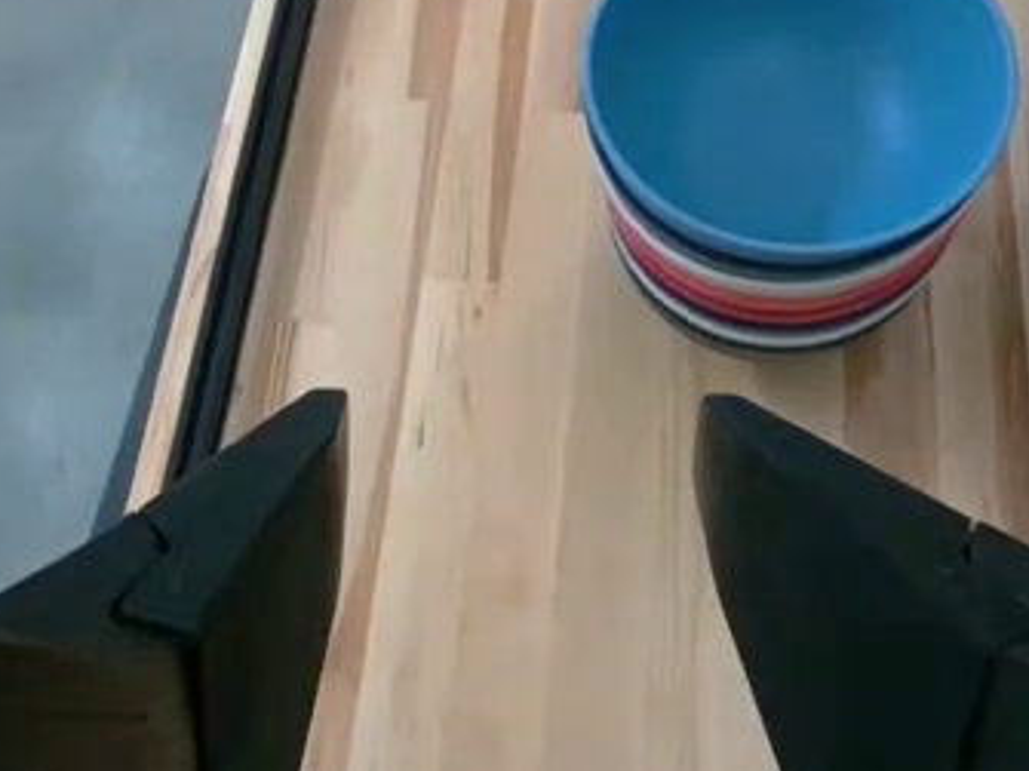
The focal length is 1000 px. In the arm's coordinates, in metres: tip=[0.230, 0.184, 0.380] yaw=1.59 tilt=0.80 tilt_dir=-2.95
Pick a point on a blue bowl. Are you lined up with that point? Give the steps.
Blue bowl: pixel (800, 44)
Where the gripper would land if it went straight down: (624, 668)
Offset right in the picture ~ 0.094 m
Offset up in the picture ~ 0.234 m
Picture right, in the arm's axes = (cos(yaw), sin(yaw)) = (cos(1.59), sin(1.59)) = (-0.019, 1.000)
Picture up, in the arm's axes = (-sin(yaw), cos(yaw)) = (-1.000, -0.019)
Move = offset right * picture right + offset up * picture up = 0.094 * (-0.019, 1.000) + 0.234 * (-1.000, -0.019) = (-0.236, 0.090) m
Goal = tip + move = (0.230, 0.184) + (-0.236, 0.090) = (-0.006, 0.274) m
Length of the move = sqrt((-0.236)**2 + 0.090**2) = 0.253 m
Lined up (within 0.02 m)? 0.253 >= 0.02, so no
